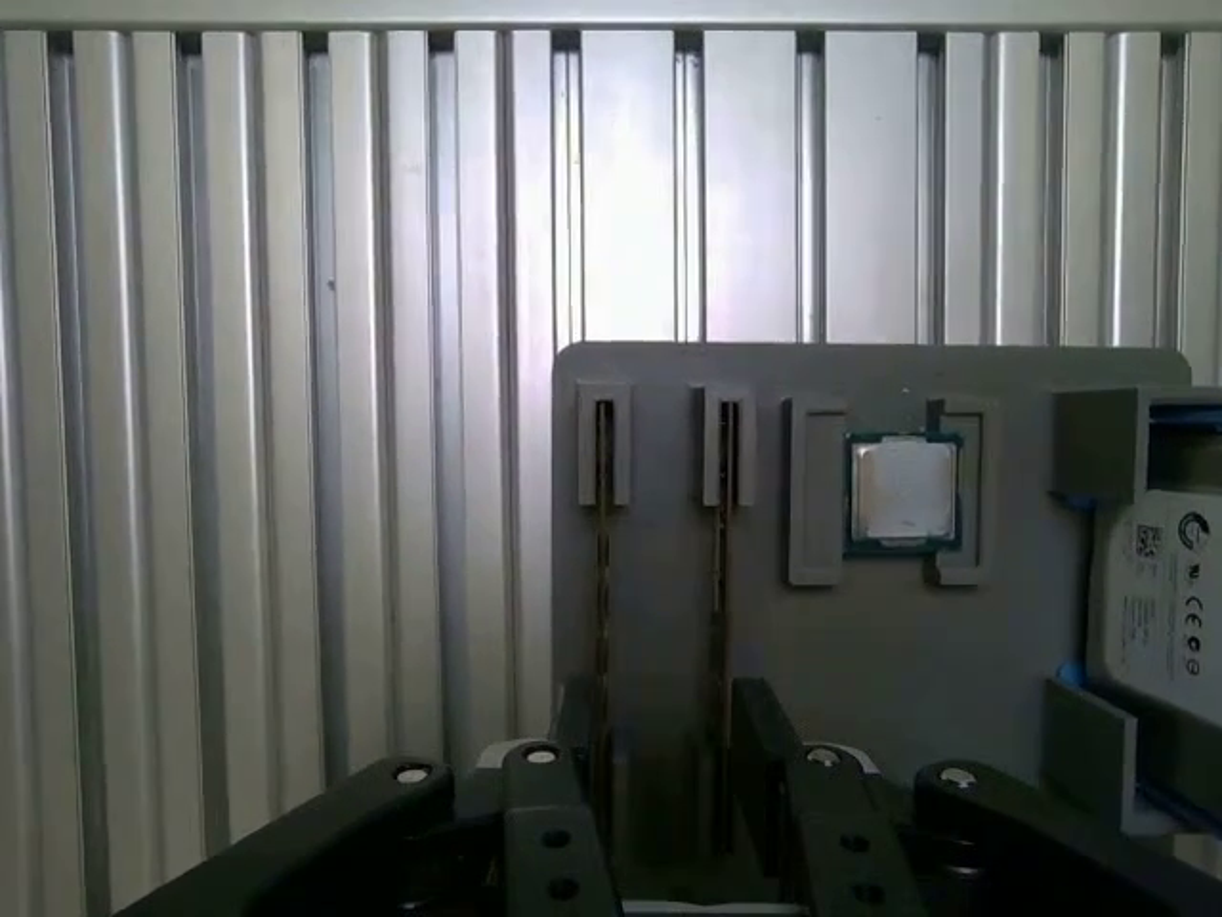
the square silver processor width (mm): 32
the square silver processor depth estimate (mm): 226
